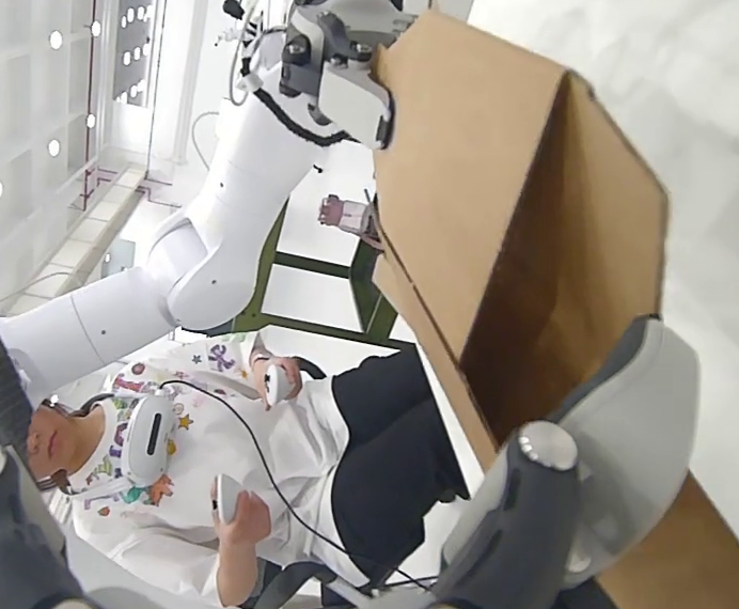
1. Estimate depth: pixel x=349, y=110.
The camera sees pixel x=349, y=110 at a depth of 0.21 m.
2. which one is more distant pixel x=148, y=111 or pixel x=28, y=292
Of pixel x=148, y=111 and pixel x=28, y=292, the more remote from the camera is pixel x=148, y=111.
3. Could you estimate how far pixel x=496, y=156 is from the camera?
The distance from the camera to pixel x=496, y=156 comes out to 0.14 m.
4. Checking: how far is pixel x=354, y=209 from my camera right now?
Along the camera's viewing axis, pixel x=354, y=209 is 1.18 m out.
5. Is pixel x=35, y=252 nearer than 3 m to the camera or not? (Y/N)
N
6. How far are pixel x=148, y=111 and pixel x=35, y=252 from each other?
The estimated distance from pixel x=35, y=252 to pixel x=148, y=111 is 2.47 m.
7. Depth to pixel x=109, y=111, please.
The range from the camera to pixel x=109, y=111 is 6.50 m.
